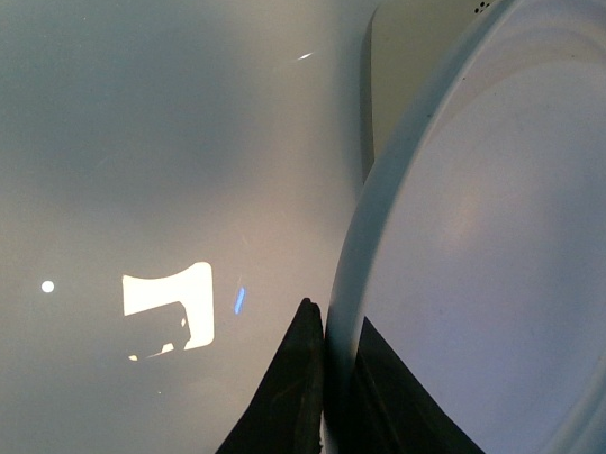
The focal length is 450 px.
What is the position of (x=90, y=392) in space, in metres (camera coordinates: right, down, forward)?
(-0.160, 0.125, 0.332)

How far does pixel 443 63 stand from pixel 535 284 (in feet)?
0.346

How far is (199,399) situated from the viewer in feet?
1.239

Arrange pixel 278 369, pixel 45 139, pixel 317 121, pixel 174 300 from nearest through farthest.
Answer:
pixel 278 369
pixel 45 139
pixel 174 300
pixel 317 121

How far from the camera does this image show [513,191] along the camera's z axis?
145 mm

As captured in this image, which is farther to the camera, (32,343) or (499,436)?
(32,343)

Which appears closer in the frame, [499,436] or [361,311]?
[361,311]

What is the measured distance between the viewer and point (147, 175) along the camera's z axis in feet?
1.134

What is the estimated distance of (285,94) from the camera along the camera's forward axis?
0.405 meters

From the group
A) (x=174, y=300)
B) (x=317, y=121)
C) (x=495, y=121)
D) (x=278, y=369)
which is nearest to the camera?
(x=278, y=369)

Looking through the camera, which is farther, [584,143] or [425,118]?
[584,143]

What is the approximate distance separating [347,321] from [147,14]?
338mm

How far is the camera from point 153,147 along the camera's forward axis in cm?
34.7

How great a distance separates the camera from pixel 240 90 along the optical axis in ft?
1.255

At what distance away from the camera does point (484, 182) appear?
0.136 meters

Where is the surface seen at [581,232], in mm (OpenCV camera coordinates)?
(106, 2, 173)

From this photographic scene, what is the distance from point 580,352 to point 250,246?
26.4 cm

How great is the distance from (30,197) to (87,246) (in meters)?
0.051

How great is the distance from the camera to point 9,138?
0.966ft

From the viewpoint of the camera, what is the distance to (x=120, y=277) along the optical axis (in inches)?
13.33

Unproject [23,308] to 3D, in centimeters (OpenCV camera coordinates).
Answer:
(-19.5, 5.7, 30.5)

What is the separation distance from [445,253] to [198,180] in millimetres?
273

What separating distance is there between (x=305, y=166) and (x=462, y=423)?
0.298 metres
